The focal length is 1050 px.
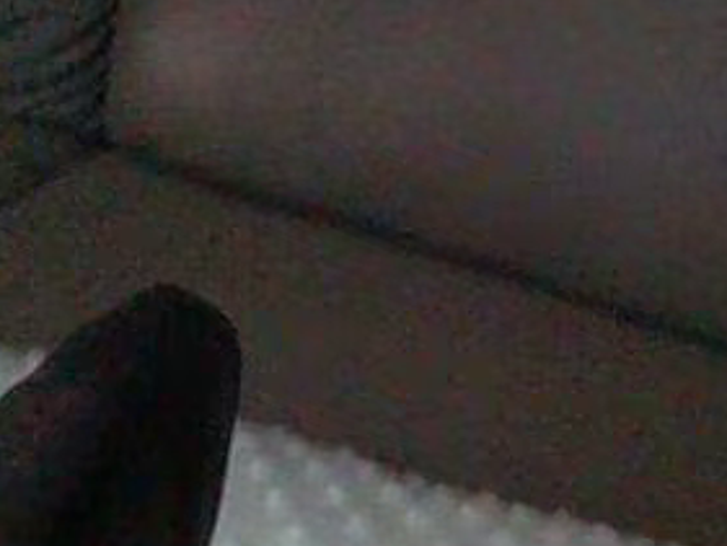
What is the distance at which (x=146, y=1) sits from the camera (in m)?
0.706

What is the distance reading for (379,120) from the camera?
635 mm

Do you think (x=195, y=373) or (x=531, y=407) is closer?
(x=195, y=373)

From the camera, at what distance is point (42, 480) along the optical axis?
0.070 meters

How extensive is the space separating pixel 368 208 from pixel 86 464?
579mm

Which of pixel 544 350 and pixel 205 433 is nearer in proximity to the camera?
pixel 205 433

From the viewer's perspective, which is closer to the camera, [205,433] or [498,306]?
[205,433]

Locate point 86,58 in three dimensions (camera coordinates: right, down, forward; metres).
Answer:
(-0.185, -0.146, 0.739)

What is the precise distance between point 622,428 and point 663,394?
37 mm

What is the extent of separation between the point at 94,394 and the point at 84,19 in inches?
27.43

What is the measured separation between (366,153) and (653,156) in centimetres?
17.3

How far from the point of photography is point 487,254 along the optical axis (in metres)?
0.627

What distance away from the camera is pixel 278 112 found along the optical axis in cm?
66.4

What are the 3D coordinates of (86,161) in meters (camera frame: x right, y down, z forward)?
(-0.173, -0.070, 0.690)

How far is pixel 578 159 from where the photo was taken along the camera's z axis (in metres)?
0.595

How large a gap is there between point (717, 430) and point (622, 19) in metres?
0.231

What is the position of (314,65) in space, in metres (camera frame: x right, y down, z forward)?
(-0.029, -0.125, 0.646)

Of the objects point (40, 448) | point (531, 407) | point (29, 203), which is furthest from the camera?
point (29, 203)

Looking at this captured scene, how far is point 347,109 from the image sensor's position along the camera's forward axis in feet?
2.107

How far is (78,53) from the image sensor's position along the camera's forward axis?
73.9 centimetres

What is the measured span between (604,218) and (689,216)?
4.9 centimetres

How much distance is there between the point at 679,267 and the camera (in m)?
0.594

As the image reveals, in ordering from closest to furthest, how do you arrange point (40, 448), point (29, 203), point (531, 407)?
point (40, 448) < point (531, 407) < point (29, 203)
